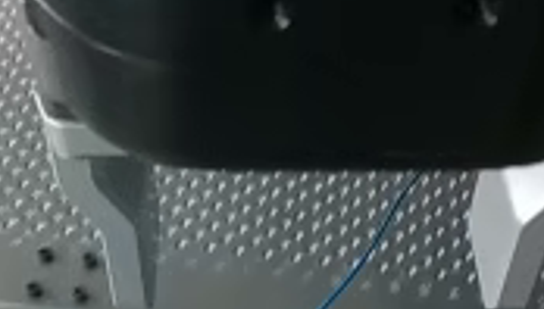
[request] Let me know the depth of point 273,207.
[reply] Around 68.1cm
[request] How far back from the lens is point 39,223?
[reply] Around 65.2cm
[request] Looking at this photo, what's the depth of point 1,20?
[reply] Around 81.8cm
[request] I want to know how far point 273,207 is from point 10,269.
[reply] Around 18.8cm
